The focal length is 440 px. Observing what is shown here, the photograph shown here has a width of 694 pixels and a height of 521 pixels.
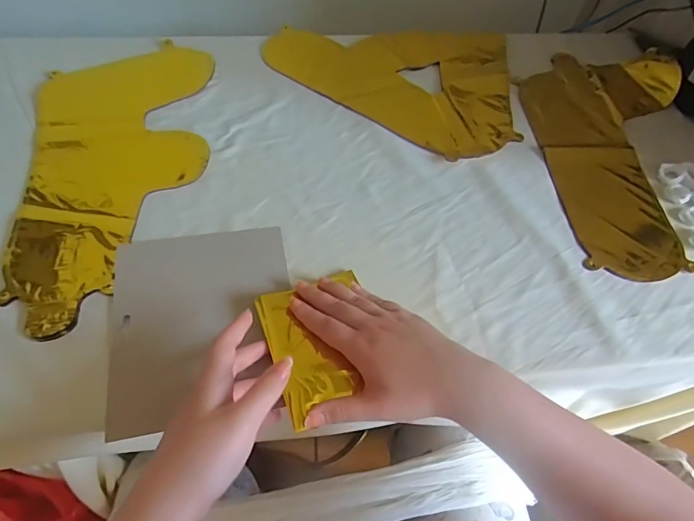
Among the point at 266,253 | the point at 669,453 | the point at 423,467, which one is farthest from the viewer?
the point at 669,453

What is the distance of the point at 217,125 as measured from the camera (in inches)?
22.10

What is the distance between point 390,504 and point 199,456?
1.006ft

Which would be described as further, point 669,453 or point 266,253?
point 669,453

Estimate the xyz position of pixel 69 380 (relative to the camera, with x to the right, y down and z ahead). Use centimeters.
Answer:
(-23.5, 10.2, 37.2)

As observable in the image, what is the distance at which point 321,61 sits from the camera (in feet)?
2.14

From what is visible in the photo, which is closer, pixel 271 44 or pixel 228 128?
pixel 228 128

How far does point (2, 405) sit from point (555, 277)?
52.0 centimetres

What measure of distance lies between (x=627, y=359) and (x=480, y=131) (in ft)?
1.06

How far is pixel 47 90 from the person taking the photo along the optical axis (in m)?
0.57

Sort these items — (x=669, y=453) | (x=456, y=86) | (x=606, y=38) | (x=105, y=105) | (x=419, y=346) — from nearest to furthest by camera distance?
(x=419, y=346) < (x=105, y=105) < (x=456, y=86) < (x=606, y=38) < (x=669, y=453)

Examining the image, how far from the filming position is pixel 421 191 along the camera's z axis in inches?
20.40

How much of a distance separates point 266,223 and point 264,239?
0.02m

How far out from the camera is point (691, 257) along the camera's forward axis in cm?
49.1

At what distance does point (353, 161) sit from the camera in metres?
0.54

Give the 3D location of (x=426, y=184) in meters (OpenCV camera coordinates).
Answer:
(0.094, -0.091, 0.524)

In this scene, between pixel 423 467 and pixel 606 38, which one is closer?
pixel 423 467

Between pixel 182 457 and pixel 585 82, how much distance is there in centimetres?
69.6

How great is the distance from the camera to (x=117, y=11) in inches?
34.06

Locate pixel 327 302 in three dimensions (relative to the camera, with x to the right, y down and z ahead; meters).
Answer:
(-0.018, 0.039, 0.404)

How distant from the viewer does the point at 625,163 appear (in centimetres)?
55.8

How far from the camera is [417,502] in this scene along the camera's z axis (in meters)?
0.49

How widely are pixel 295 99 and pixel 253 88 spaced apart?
61 mm
